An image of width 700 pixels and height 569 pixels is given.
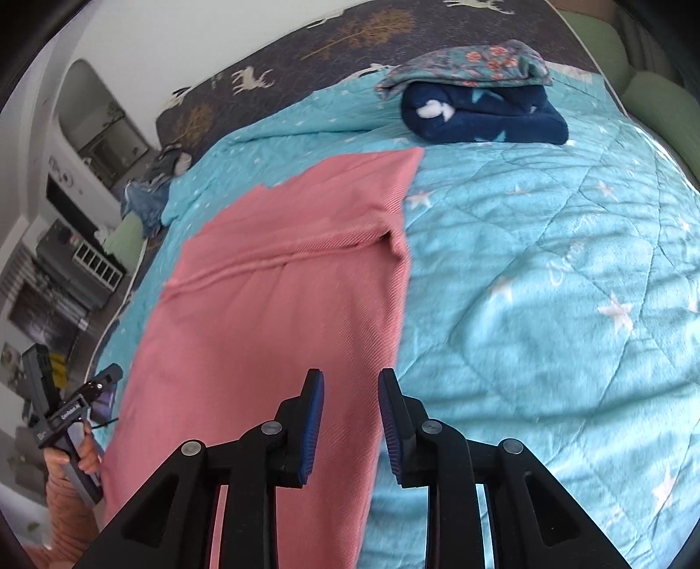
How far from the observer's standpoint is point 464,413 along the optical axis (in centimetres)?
11.7

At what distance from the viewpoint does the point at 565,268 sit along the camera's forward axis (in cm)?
13.7

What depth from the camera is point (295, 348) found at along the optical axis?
7.08 inches

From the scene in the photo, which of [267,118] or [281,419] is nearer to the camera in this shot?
[281,419]

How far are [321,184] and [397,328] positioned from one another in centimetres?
23.1

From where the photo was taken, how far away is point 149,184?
92.8cm

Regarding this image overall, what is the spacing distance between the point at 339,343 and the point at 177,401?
0.573 feet

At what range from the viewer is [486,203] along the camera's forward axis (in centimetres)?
19.2

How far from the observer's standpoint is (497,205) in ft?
0.615

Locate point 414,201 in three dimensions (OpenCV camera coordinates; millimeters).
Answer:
(54, -91, 220)

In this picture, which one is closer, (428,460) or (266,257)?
(428,460)

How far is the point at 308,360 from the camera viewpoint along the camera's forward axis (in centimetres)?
16.9

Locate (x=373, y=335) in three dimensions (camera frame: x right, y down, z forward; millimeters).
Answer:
(12, 18, 159)

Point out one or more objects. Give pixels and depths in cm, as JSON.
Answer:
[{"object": "pink garment", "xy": [280, 307], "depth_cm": 21.1}]

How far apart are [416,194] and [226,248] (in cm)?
24.0

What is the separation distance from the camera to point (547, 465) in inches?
3.30

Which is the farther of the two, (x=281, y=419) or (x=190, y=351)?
(x=190, y=351)

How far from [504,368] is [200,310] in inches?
11.29
